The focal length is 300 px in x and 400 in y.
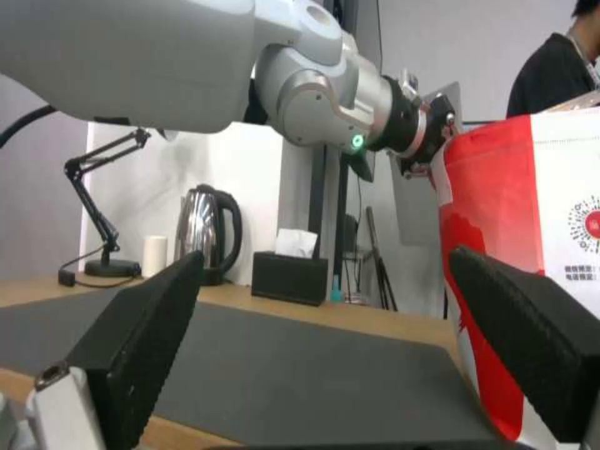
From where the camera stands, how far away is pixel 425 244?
184.6 cm

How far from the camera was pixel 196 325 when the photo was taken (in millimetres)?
556

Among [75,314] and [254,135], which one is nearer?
[75,314]

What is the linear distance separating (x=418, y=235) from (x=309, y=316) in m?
1.343

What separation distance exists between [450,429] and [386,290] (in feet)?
8.342

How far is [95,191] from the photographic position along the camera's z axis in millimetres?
1179

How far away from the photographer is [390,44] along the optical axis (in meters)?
3.029

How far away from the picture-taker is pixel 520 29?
2.611 m

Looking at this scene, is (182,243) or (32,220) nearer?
(182,243)

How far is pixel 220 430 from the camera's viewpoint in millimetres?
280

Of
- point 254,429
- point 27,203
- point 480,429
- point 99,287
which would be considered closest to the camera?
point 254,429

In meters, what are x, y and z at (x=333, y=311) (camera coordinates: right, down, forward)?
(0.083, 0.164, 0.776)

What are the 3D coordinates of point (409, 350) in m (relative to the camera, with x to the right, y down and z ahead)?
(0.197, 0.169, 0.550)

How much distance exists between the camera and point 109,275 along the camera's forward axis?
2.841 ft

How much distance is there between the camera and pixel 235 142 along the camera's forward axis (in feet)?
3.301

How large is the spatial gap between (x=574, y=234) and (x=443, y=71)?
2.994 m

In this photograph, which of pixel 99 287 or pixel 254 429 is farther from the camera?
pixel 99 287

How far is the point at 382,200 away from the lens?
2989 millimetres

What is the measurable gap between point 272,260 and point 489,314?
746 millimetres

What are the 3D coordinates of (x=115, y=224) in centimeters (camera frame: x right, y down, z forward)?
(-70.6, -0.4, 115.1)

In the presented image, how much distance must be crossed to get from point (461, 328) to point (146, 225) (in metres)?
1.070

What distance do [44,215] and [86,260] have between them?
0.597ft

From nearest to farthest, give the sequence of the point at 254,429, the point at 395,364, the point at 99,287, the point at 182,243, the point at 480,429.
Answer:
the point at 254,429
the point at 480,429
the point at 395,364
the point at 99,287
the point at 182,243
